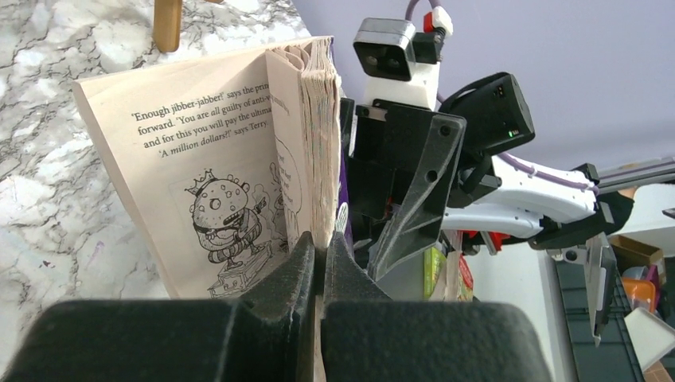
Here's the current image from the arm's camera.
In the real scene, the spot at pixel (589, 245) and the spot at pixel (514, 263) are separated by 2.1m, point to point.
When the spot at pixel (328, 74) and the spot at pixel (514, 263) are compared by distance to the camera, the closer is the spot at pixel (328, 74).
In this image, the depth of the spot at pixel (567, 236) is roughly 0.5m.
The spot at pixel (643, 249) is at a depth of 2.4m.
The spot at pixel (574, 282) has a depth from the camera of 2.4m.
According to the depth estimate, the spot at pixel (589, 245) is 0.7m from the camera.
